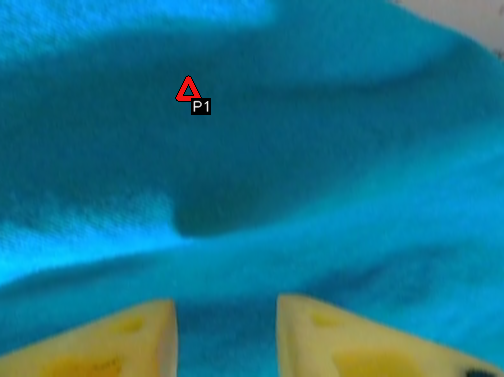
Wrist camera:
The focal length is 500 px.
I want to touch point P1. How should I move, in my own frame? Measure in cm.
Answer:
Left: 0.7 centimeters, up: 4.0 centimeters and forward: 1.9 centimeters
